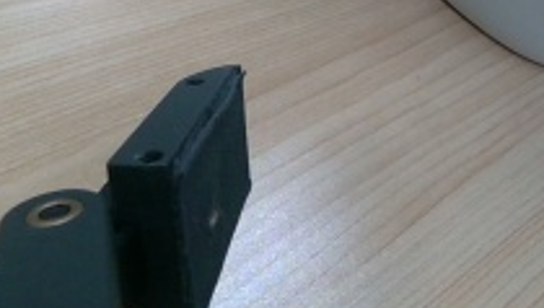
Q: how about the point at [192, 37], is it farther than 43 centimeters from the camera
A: no
